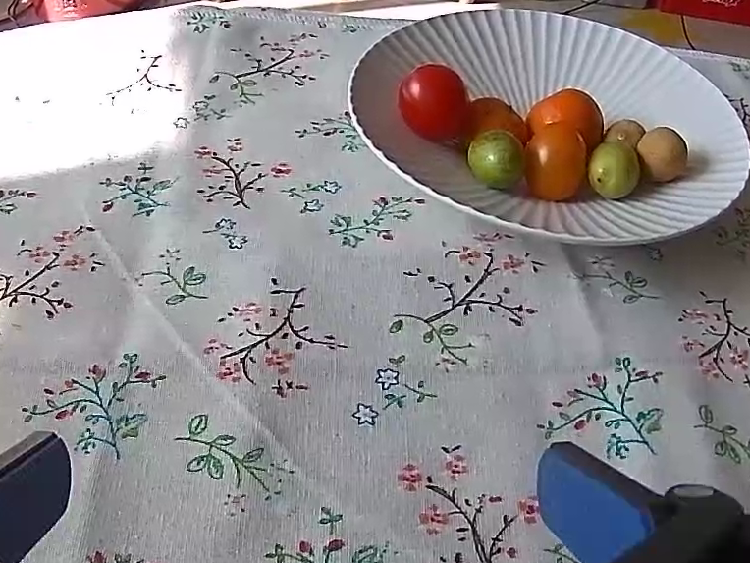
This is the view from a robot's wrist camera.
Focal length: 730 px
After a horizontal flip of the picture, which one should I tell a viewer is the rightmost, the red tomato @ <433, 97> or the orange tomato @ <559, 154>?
The red tomato
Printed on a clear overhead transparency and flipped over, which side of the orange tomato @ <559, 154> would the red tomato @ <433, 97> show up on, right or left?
Right
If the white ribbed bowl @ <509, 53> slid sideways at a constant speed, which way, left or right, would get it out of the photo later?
Left
